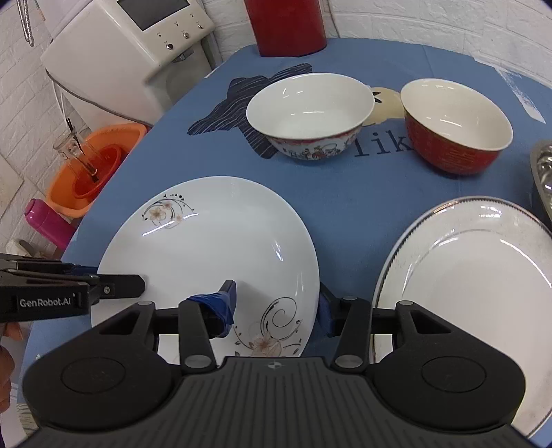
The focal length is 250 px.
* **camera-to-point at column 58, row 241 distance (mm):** 426
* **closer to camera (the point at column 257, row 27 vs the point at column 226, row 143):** point at column 226, row 143
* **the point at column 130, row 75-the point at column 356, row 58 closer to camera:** point at column 356, row 58
